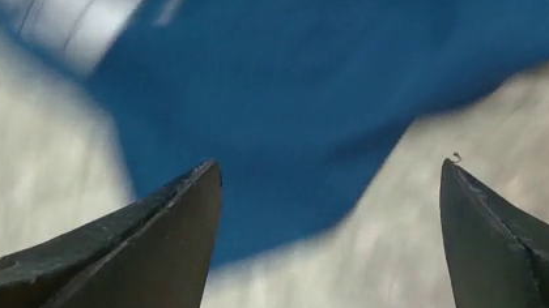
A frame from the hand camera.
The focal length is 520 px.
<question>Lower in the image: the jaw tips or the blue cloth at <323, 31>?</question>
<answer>the jaw tips</answer>
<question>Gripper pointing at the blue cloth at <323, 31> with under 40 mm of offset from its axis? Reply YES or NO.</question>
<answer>NO</answer>
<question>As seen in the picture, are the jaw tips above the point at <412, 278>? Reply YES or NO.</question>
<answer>YES</answer>
